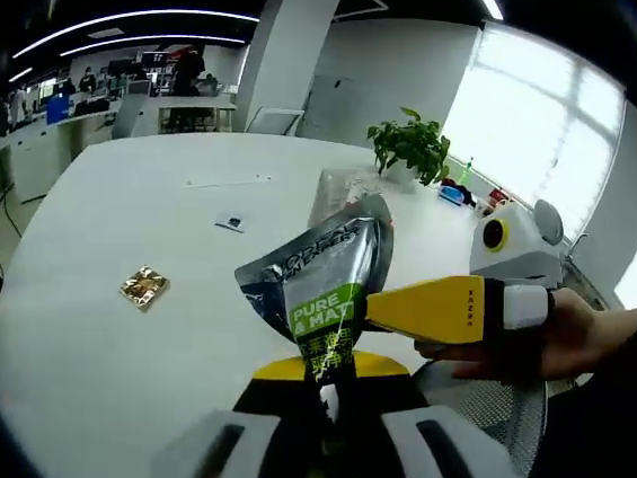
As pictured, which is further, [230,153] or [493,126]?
[493,126]

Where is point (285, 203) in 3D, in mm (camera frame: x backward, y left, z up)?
(-571, 80, 86)

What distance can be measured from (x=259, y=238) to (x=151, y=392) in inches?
12.66

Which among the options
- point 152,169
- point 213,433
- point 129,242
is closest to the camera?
point 213,433

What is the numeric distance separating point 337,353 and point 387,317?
27mm

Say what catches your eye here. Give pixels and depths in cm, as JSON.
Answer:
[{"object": "green-and-silver face-wash tube", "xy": [324, 285], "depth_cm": 11.1}]

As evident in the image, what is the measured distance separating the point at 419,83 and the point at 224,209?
2727mm

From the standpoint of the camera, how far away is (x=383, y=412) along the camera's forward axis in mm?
59

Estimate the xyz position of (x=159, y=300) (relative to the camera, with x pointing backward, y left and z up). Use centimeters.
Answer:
(-26.3, 21.7, -8.1)

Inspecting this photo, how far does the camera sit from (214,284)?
0.32 meters

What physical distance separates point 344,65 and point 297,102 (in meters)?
1.03

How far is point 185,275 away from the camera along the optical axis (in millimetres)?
312

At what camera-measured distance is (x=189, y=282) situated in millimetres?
306

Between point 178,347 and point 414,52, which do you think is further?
point 414,52

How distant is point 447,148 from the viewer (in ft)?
3.03

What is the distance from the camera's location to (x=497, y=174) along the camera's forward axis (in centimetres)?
174.6

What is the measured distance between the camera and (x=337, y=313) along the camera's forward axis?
0.10 metres

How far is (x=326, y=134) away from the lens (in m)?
3.40
